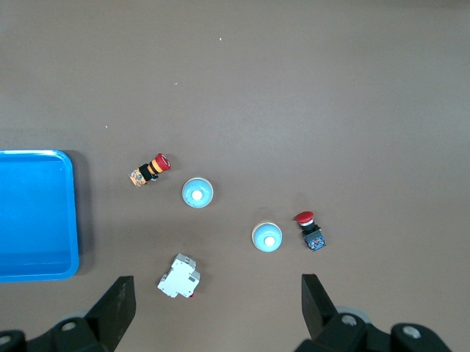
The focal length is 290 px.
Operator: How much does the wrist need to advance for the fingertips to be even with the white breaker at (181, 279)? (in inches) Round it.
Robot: 15 inches.
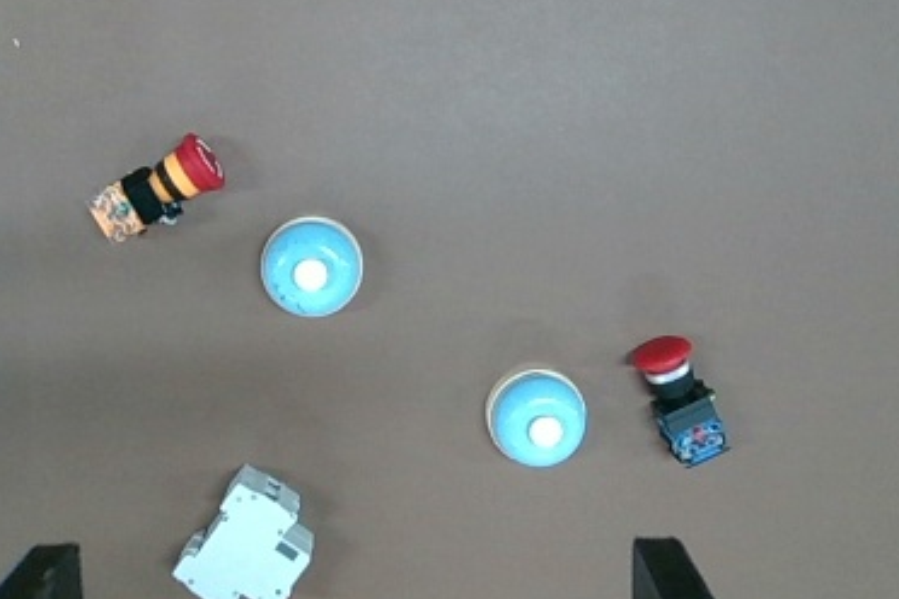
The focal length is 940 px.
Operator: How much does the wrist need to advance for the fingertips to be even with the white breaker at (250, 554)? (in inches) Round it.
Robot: 15 inches.
